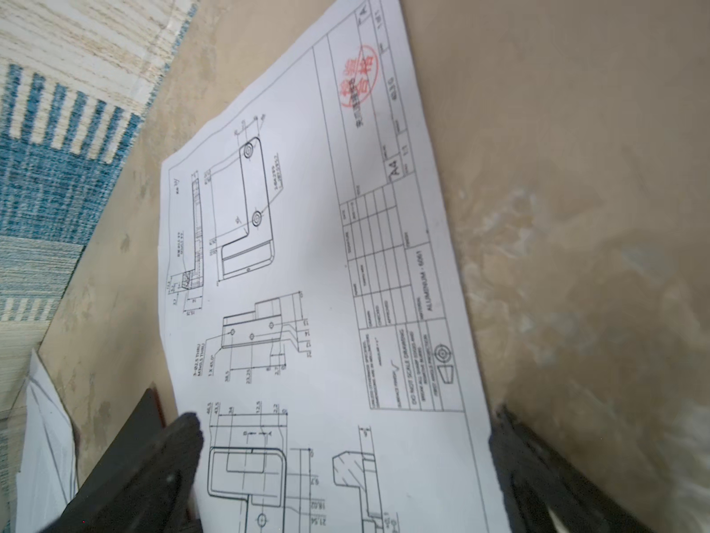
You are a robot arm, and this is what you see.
depth of the point at x=210, y=373
[A] 19.6 cm
[B] 13.1 cm
[C] 8.8 cm
[D] 29.2 cm
[A]

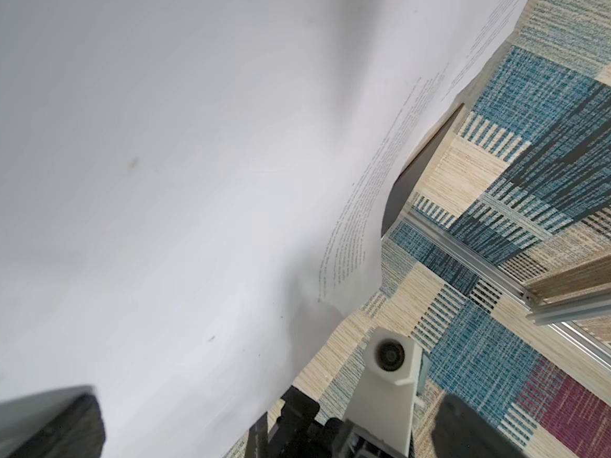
depth of the point at x=341, y=378
[A] 90.4 cm
[B] 57.0 cm
[C] 143.5 cm
[A]

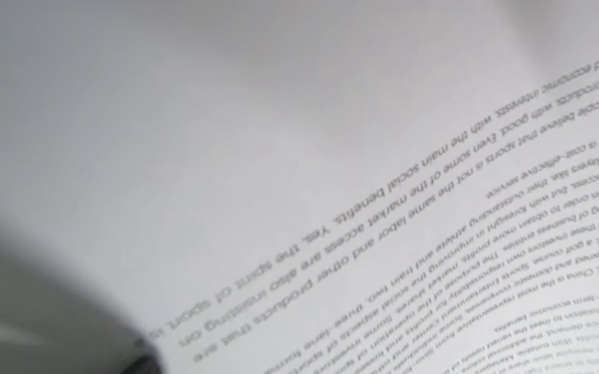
depth of the point at x=421, y=239
[A] 12.4 cm
[B] 7.0 cm
[C] 21.9 cm
[A]

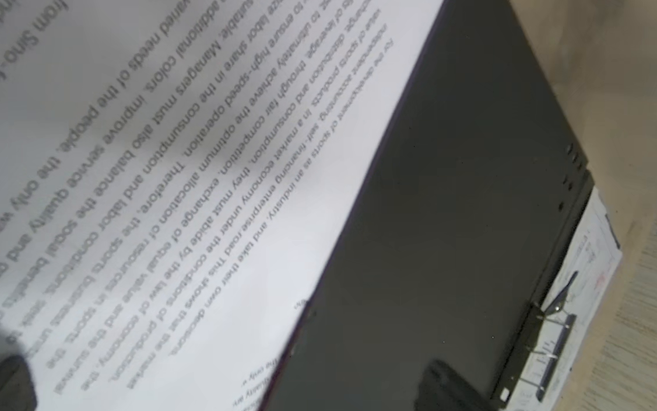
depth of the point at x=568, y=83
[A] 27.6 cm
[B] 158.3 cm
[C] 49.4 cm
[D] 88.4 cm
[A]

